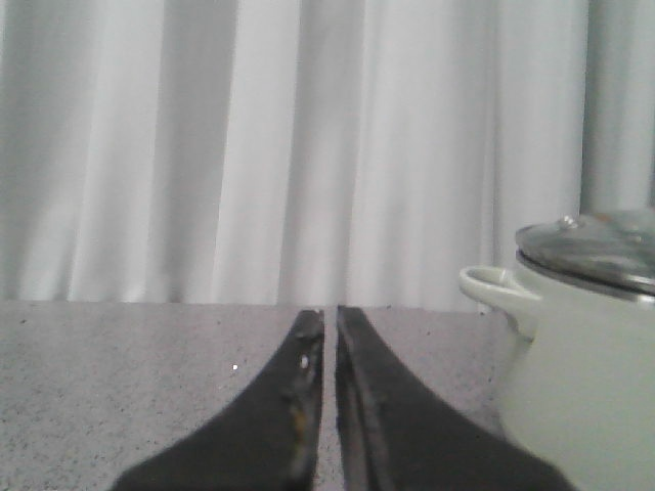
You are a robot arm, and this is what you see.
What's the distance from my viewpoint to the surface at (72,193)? Around 70.0 cm
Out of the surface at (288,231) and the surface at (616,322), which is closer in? The surface at (616,322)
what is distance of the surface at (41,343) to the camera Around 53.1 cm
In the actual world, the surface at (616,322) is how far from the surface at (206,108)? Around 57.1 cm
